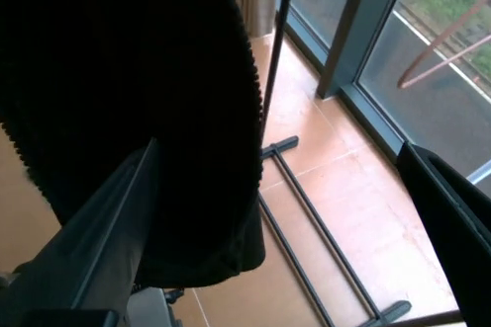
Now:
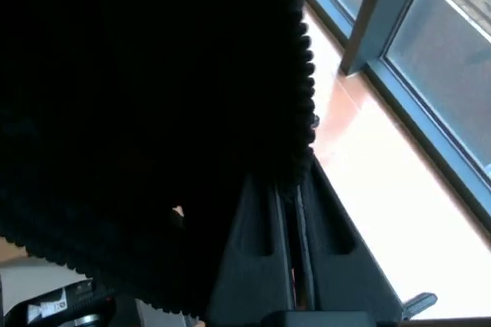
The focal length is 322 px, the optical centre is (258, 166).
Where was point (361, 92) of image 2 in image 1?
[337, 114]
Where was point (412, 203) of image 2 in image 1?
[388, 218]
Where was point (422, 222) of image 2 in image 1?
[398, 237]
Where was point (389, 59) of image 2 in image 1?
[361, 85]
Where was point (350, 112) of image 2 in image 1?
[327, 132]
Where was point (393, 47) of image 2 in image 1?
[364, 74]
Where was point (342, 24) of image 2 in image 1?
[318, 53]
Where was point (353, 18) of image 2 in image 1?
[328, 47]
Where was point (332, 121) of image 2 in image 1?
[310, 140]
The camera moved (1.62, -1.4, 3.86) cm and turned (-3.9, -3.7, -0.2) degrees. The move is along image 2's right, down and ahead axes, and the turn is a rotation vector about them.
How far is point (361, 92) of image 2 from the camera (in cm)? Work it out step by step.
In image 1: (337, 114)
Lens distortion: small
With the camera's turn undone = (337, 114) rotated by (3.9, 3.7, 0.2) degrees = (361, 90)
Parallax in y = 90 - 92 = -2 px, too small to triangulate
Estimated depth: about 135.7 cm
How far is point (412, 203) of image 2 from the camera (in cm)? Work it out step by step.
In image 1: (388, 218)
Lens distortion: small
With the camera's turn undone = (388, 218) rotated by (3.9, 3.7, 0.2) degrees = (411, 197)
Parallax in y = 197 - 203 = -6 px, too small to triangulate
Estimated depth: about 114.5 cm
